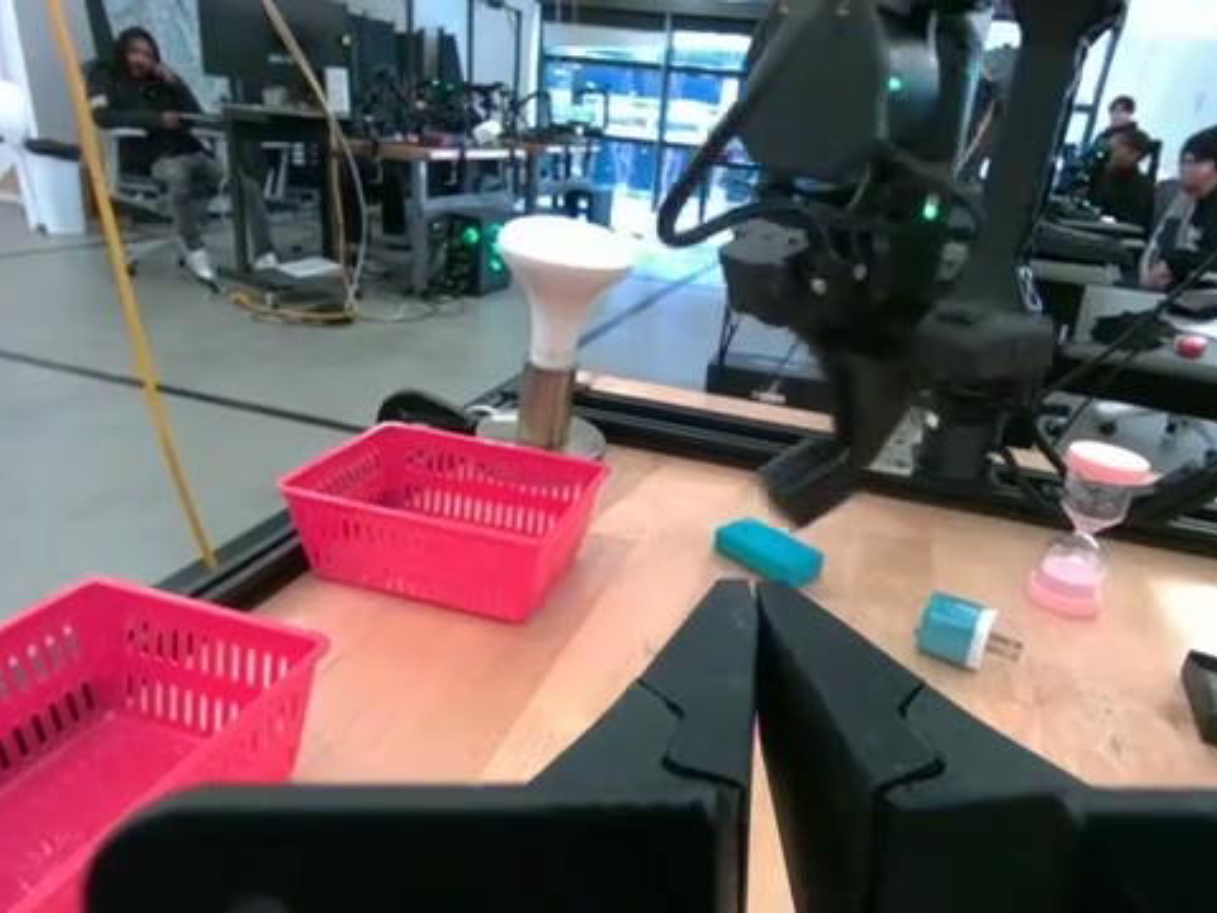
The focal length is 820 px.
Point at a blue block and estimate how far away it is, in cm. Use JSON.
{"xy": [754, 543], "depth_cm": 50.5}
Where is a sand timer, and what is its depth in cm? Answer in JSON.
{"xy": [1109, 470], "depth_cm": 46.2}
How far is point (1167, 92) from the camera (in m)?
3.650
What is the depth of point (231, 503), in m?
2.240
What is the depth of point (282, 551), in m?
0.435
